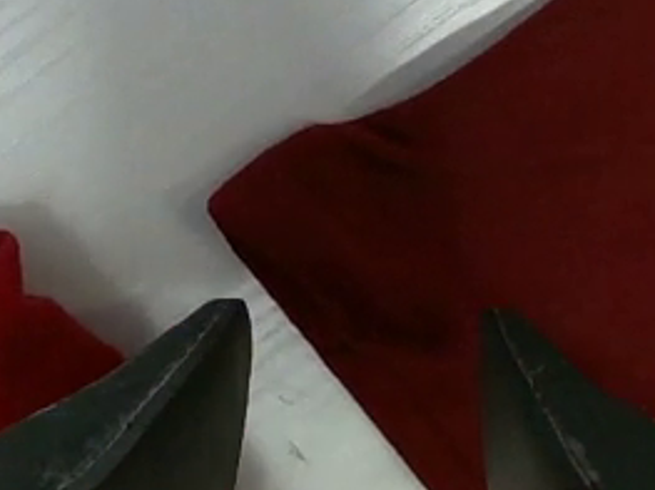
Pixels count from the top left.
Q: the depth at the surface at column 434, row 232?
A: 15.8 centimeters
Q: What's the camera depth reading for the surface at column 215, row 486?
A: 13.6 centimeters
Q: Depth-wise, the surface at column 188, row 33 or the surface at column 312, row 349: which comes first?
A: the surface at column 188, row 33
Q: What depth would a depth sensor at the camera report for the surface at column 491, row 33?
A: 14.4 centimeters
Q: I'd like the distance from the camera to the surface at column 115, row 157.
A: 14.6 centimeters
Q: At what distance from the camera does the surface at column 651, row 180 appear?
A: 15.9 centimeters
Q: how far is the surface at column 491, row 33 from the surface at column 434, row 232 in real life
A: 3.4 centimeters
